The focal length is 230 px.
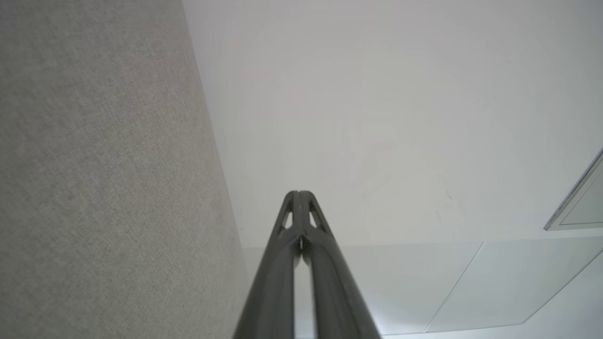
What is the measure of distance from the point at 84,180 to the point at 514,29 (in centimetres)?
65.6

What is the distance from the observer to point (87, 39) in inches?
5.73

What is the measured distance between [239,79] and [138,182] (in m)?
0.400

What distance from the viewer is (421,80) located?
496 millimetres

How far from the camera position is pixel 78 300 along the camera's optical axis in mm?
133

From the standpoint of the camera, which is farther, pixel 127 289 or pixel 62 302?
pixel 127 289

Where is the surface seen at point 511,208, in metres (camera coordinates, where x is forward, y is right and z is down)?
(0.661, 0.620, 0.144)

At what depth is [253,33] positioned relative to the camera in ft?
1.558

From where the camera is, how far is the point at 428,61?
1.553ft

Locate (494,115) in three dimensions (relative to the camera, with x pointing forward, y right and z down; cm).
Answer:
(51.5, 43.9, -10.1)

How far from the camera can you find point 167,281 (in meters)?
0.208

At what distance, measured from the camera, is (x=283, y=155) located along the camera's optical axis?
0.636 m

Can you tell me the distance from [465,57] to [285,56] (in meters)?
0.366

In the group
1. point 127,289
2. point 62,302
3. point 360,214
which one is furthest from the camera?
point 360,214

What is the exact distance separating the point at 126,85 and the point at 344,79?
0.430 metres

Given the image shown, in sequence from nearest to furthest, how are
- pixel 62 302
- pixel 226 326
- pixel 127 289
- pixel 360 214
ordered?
pixel 62 302
pixel 127 289
pixel 226 326
pixel 360 214

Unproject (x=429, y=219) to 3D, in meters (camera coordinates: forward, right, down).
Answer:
(0.710, 0.396, 0.184)

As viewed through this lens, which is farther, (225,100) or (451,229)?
(451,229)

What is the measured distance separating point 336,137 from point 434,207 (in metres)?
0.376

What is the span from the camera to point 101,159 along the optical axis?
0.505ft

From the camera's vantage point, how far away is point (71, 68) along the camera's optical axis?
135mm

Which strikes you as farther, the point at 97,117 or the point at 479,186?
the point at 479,186

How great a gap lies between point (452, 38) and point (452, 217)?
51.6cm
